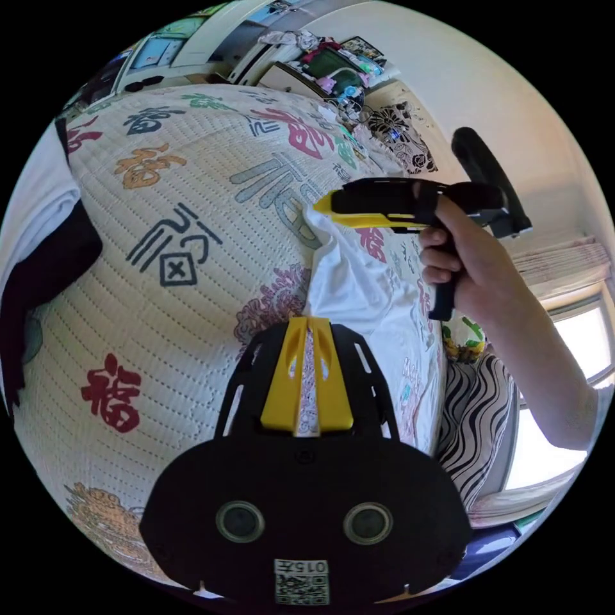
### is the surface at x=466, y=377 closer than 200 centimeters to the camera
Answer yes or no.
Yes

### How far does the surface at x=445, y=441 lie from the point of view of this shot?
71.2 centimeters

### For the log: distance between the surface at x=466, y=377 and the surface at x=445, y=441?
41.9 centimeters

